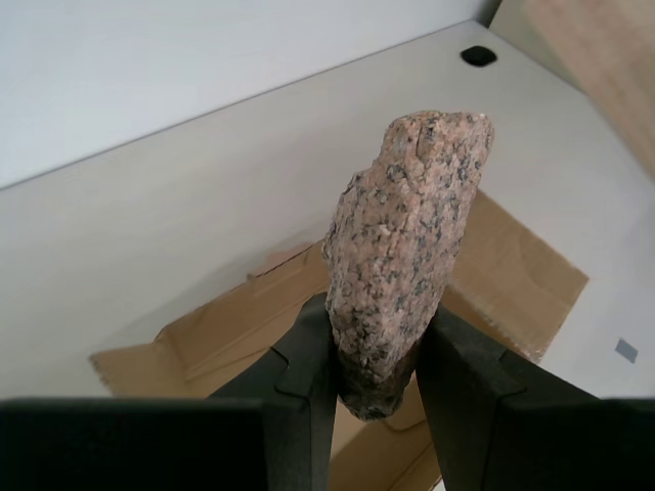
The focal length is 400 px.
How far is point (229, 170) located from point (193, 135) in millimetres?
83

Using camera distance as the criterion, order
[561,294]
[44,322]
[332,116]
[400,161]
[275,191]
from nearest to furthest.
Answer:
[400,161]
[561,294]
[44,322]
[275,191]
[332,116]

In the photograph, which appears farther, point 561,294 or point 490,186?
point 490,186

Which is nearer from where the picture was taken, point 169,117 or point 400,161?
point 400,161

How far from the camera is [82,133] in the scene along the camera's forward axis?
0.491 metres

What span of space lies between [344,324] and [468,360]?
0.023 meters

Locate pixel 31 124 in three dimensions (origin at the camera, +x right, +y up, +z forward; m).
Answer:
(-0.340, 0.143, 0.446)

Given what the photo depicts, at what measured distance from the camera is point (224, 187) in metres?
0.521

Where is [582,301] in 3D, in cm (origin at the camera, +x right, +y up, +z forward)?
(32.5, -6.6, 51.8)

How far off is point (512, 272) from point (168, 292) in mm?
343

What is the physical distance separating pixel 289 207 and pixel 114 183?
218mm

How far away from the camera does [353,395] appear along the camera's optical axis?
8.6 centimetres

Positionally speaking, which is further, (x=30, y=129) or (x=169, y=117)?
(x=169, y=117)

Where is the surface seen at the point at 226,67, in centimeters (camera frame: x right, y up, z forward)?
(-15.3, 26.2, 56.6)

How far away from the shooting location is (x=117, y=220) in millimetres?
466

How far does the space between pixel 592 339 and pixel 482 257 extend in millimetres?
254

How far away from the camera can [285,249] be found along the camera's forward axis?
0.483 meters

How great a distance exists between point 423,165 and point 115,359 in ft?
0.753

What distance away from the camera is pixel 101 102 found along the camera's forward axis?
481 millimetres

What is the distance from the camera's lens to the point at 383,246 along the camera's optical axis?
0.069 metres

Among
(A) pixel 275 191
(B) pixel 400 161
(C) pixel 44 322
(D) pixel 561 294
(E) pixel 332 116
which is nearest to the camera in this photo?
(B) pixel 400 161

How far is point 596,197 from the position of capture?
0.641 meters

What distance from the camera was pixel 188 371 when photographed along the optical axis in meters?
0.384
